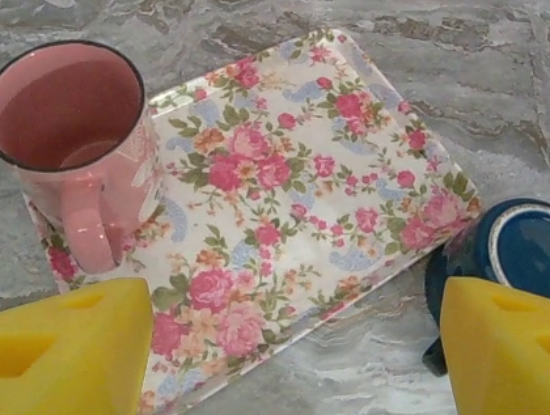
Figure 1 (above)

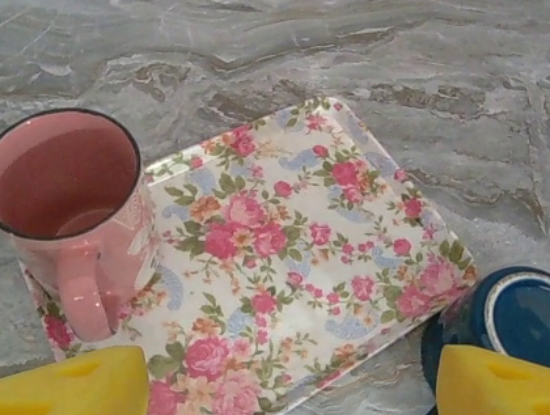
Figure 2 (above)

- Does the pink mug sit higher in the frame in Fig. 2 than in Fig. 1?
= no
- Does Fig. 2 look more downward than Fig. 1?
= no
